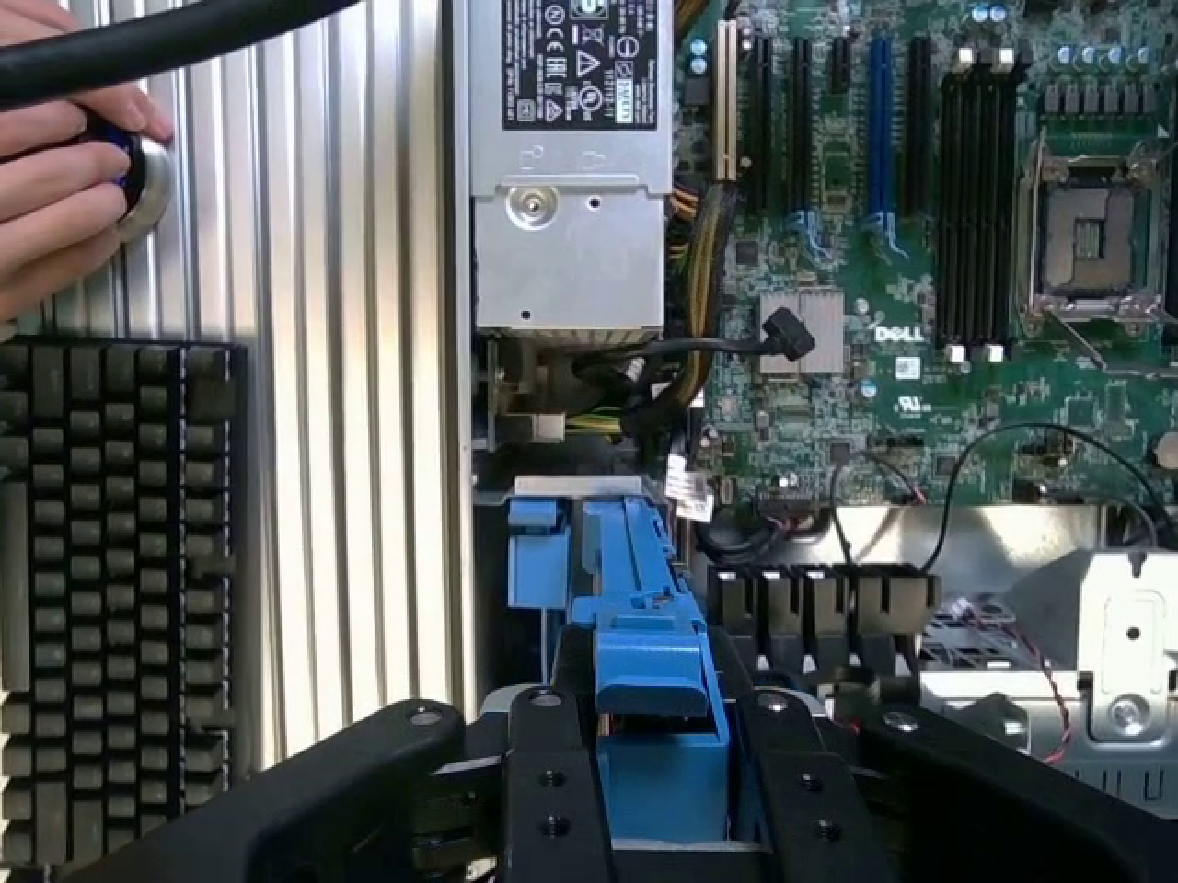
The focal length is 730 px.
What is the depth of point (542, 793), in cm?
8.3
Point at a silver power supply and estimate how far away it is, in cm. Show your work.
Position in the image: (571, 74)
Endpoints: (472, 172), (670, 172)
Size in the image = 670 - 472 = 198 px
Actual size ≈ 6.5 cm
Depth = focal length * actual size / size in the image = 730 * 6.5 / 198 = 24.0 cm
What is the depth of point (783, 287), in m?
0.387
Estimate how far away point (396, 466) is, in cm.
41.3
